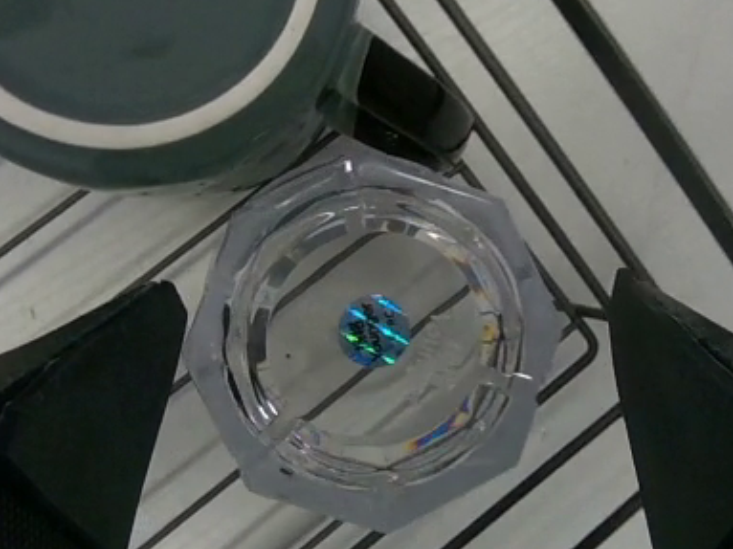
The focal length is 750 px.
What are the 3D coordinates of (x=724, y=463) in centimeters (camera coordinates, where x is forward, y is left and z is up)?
(9.7, -4.8, -2.5)

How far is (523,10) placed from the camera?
0.794 ft

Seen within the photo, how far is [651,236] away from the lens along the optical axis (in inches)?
9.83

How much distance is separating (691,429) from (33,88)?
120mm

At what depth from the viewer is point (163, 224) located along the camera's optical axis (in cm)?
24.0

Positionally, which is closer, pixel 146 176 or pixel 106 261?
pixel 146 176

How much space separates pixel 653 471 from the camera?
12.9 cm

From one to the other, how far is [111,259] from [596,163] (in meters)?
0.16

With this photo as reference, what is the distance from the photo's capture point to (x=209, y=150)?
134mm

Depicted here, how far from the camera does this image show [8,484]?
0.330 feet

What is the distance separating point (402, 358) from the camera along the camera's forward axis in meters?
0.14

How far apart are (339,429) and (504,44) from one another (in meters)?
0.16

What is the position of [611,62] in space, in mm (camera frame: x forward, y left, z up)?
(245, -84, 73)

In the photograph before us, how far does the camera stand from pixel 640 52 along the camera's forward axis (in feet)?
0.80

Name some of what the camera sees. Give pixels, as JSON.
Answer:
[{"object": "rack wire", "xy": [649, 109]}, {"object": "octagonal clear glass", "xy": [379, 341]}]

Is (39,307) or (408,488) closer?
(408,488)

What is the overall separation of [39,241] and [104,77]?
124mm

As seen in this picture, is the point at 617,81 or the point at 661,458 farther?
the point at 617,81
